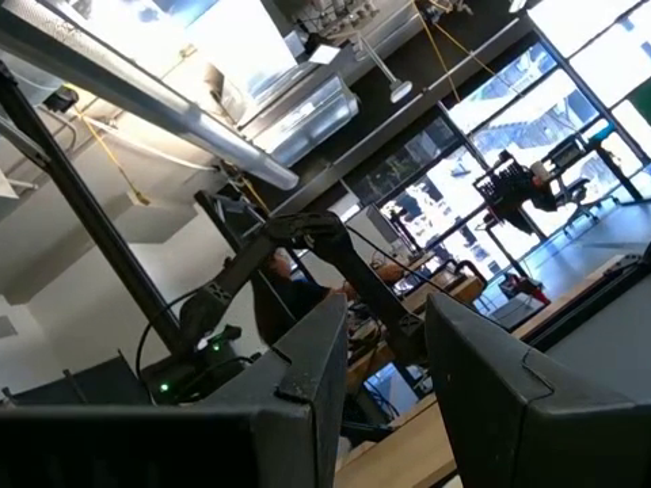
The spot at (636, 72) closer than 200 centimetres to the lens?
No.

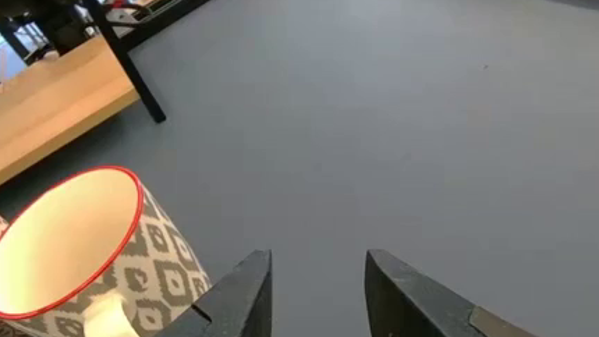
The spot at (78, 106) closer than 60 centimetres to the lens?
Yes.

